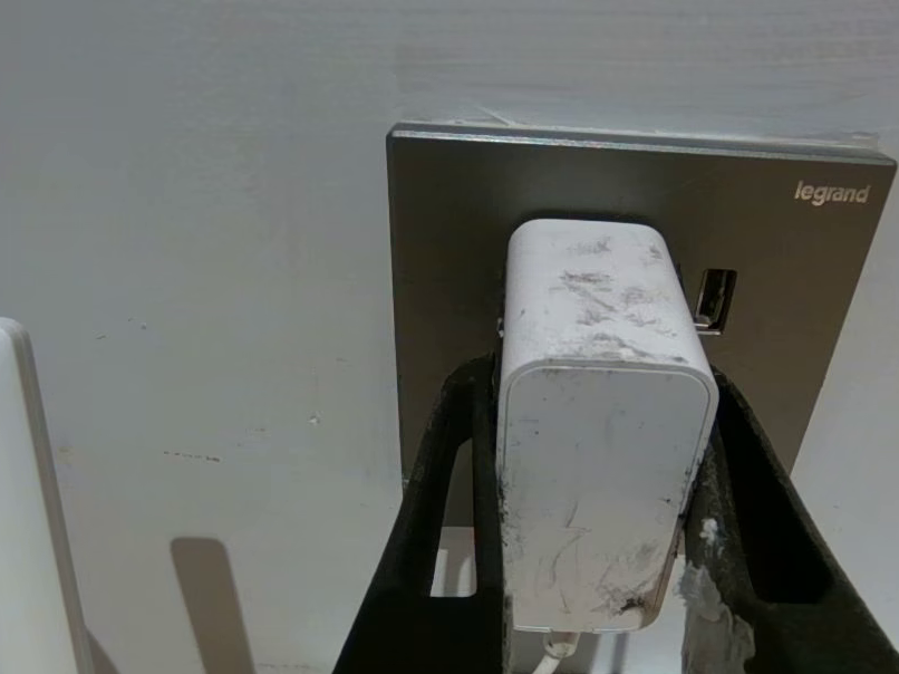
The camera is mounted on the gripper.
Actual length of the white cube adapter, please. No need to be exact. 7 centimeters
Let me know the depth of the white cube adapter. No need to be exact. 10 centimeters
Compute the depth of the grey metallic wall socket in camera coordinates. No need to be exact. 14 centimeters
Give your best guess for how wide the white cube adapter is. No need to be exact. 3 centimeters
